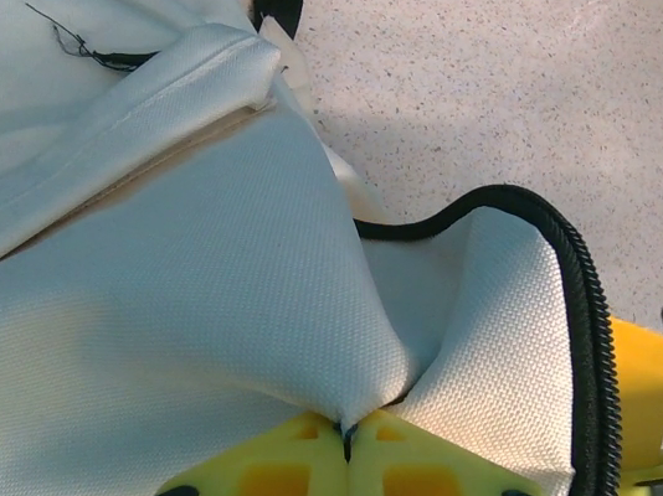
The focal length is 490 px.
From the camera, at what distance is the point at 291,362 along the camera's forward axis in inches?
3.64

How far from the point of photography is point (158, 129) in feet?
0.718

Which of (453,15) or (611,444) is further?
(453,15)

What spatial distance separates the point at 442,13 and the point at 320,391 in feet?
1.426

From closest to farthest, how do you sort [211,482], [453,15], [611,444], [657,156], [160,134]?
[211,482], [611,444], [160,134], [453,15], [657,156]

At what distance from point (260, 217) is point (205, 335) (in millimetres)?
35

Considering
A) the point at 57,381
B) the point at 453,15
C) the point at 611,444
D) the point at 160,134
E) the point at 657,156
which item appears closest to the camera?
the point at 611,444

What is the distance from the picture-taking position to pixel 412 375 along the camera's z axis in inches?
3.62

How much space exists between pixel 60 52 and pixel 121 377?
0.840 ft

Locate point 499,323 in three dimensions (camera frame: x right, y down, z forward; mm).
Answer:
(32, 14, 92)

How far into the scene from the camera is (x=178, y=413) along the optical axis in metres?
0.116

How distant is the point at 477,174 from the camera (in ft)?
1.367

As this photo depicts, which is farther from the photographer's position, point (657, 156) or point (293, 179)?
point (657, 156)

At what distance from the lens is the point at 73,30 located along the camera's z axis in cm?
30.1

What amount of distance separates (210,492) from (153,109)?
200 millimetres

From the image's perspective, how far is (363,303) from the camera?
0.101 meters

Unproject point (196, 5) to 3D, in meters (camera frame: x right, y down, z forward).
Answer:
(-0.092, -0.166, 0.333)

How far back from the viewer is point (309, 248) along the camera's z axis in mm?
114

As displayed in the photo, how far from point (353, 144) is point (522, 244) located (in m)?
0.291

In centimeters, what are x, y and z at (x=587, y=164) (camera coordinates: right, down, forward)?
(25.2, -8.2, 46.7)

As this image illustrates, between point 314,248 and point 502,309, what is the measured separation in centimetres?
4.4

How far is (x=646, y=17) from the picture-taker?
1.783 ft

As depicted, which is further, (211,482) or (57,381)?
(57,381)
